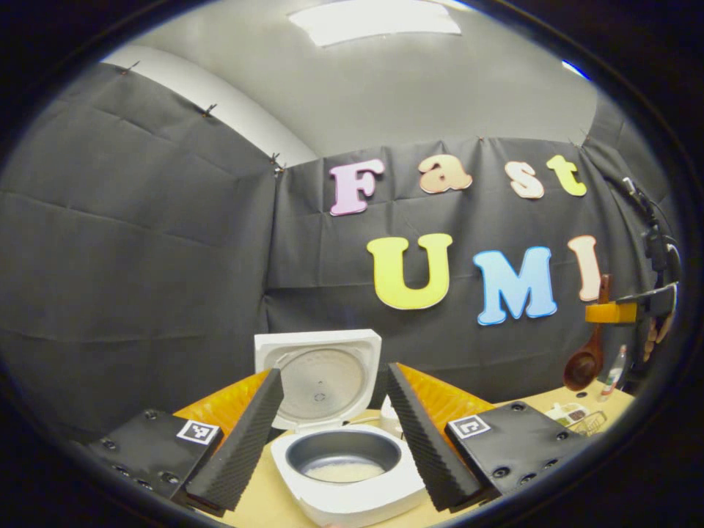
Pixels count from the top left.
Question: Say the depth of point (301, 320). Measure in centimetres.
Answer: 103.4cm, roughly.

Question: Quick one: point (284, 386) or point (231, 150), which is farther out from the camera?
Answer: It's point (231, 150).

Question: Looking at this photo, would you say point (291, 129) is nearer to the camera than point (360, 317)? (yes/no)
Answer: no

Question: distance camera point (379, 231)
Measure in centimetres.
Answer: About 102.8cm from the camera.

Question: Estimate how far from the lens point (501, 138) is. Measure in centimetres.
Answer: Somewhere near 90.1cm.

